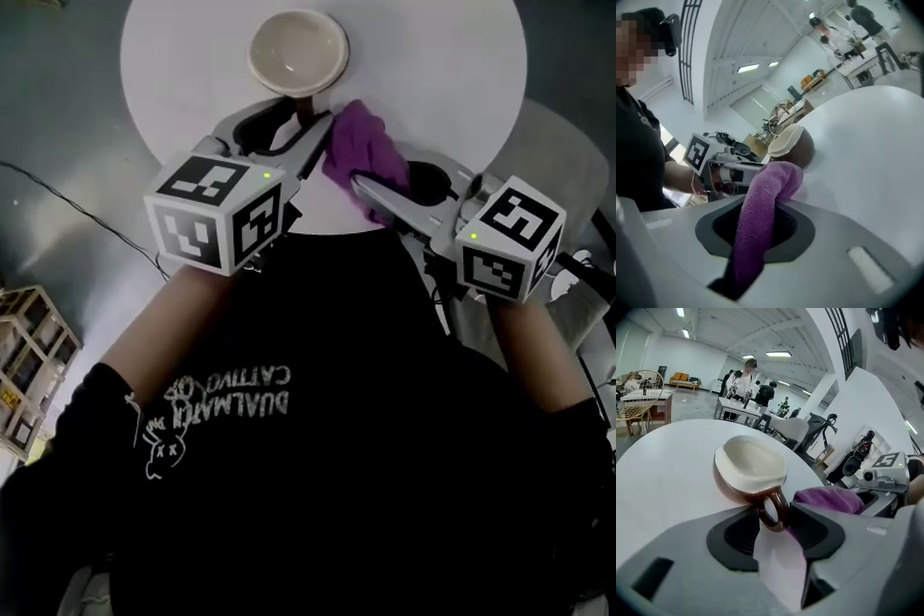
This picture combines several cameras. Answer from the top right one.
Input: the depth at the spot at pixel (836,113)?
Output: 0.214 meters
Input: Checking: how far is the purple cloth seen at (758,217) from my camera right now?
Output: 0.068 meters
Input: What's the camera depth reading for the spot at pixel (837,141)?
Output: 0.165 meters
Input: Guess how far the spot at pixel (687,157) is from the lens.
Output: 0.132 meters
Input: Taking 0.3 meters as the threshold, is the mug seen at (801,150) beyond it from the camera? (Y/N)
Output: N
